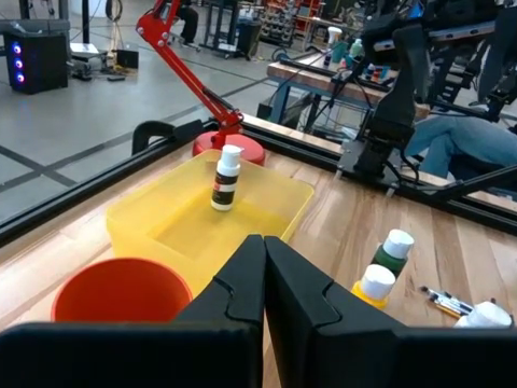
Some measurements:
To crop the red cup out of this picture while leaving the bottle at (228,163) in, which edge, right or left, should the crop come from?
left
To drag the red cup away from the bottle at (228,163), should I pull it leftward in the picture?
yes
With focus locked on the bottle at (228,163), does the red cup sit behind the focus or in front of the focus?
in front of the focus
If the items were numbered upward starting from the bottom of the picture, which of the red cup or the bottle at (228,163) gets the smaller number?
the red cup
